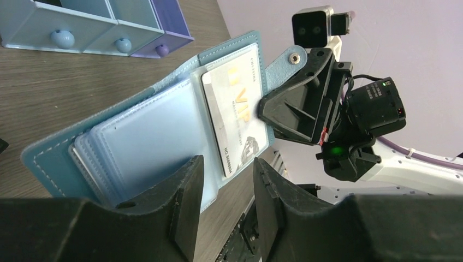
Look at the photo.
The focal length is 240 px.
Q1. If each half of the frame held a separate inventory, which half's inventory, right or left, would be missing the card holder located at column 50, row 158?
A1. right

Q2. Which image direction, left or right, takes a centred tool away from the card holder located at column 50, row 158?
A2. right

